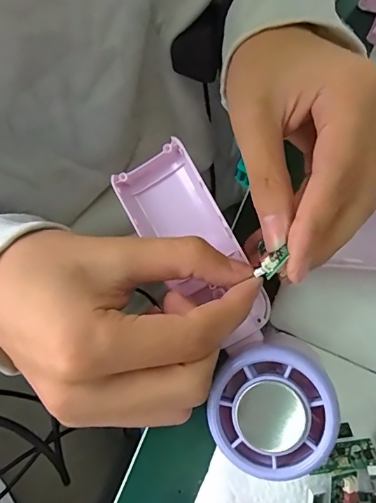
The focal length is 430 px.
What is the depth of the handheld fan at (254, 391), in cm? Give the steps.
Opposite edges: (122, 172), (312, 472)
True size ≈ 16.8 cm
Apparent size = √((312 - 122)² + (472 - 172)²) = 355 px
Depth = focal length × true size / apparent size = 430 × 16.8 / 355 = 20.3 cm
